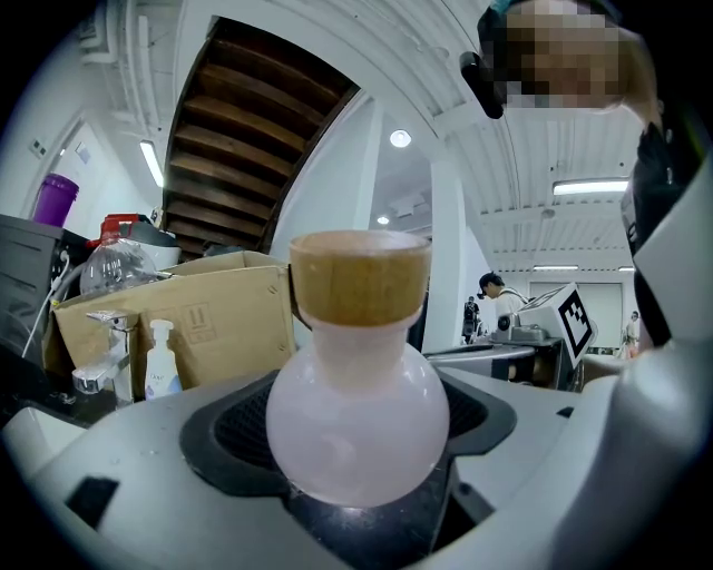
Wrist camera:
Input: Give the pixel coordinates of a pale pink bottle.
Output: (357, 416)
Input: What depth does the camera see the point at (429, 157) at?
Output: It's about 1402 millimeters away.
